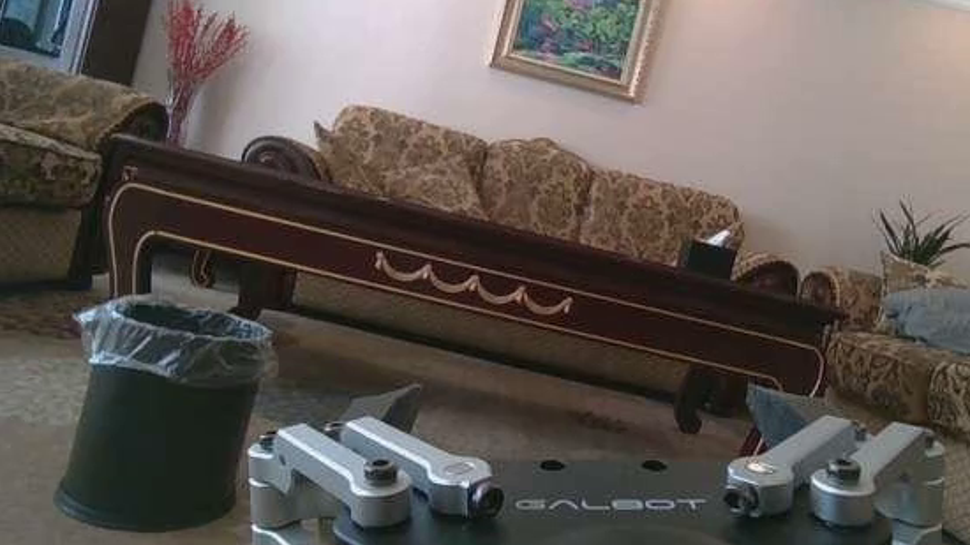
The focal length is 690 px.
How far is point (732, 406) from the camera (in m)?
2.753
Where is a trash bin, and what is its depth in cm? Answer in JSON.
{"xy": [163, 413], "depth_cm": 88.4}
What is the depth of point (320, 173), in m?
2.711
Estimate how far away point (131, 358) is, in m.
0.876
